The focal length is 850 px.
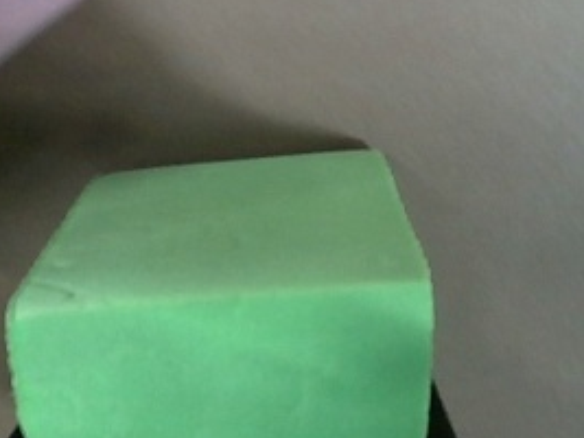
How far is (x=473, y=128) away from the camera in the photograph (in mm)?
172

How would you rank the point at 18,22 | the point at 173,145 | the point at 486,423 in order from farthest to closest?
1. the point at 486,423
2. the point at 173,145
3. the point at 18,22

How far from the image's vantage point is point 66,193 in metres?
0.174

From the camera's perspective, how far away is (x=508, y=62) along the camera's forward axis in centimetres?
16.7

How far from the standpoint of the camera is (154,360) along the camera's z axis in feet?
0.384

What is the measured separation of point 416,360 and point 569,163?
7.6 centimetres

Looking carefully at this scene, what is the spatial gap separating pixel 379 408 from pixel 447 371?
73 millimetres

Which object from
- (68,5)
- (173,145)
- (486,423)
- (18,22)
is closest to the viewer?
(18,22)

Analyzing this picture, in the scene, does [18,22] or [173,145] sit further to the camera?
[173,145]

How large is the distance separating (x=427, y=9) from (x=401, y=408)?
8.0cm

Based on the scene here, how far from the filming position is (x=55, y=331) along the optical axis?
4.55 inches

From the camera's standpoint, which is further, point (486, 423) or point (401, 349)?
point (486, 423)

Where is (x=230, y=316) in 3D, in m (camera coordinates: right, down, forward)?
(-0.008, 0.013, 0.115)

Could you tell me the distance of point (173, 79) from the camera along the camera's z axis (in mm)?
167

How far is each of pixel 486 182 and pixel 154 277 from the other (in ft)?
0.273

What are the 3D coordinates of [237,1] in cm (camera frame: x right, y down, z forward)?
(-1.1, -4.2, 16.2)

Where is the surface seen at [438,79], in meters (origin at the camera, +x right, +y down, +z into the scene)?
(0.029, -0.028, 0.168)

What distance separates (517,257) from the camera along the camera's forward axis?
0.182m

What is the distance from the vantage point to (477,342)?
188 mm

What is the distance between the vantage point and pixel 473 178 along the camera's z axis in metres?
0.176

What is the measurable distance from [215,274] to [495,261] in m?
0.083

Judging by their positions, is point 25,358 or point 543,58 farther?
point 543,58

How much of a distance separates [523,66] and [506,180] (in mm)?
24
